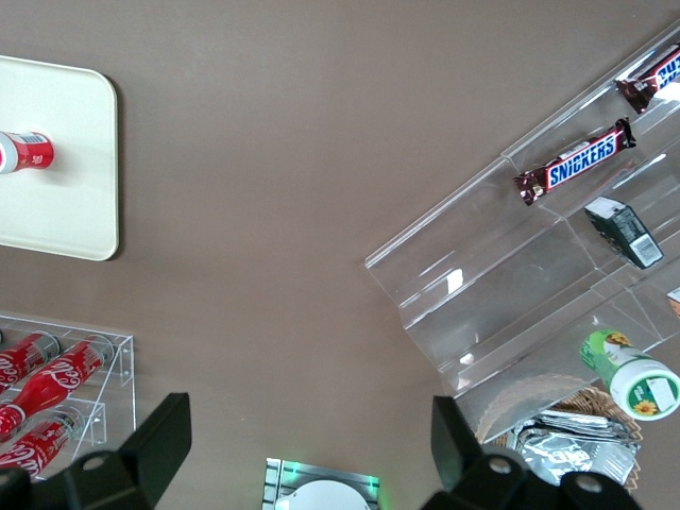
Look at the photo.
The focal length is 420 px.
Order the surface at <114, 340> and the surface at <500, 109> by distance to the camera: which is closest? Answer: surface at <500, 109>
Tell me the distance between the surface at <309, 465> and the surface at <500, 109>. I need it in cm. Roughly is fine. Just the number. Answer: 63
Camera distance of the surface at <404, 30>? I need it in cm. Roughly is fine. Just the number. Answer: 50
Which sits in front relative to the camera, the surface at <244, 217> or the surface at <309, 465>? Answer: surface at <244, 217>
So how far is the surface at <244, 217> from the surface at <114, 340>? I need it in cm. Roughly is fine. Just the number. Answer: 30
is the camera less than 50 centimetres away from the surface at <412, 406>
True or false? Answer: false
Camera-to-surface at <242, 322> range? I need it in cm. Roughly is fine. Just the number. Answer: 64
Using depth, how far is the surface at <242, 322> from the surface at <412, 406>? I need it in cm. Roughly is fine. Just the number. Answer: 30
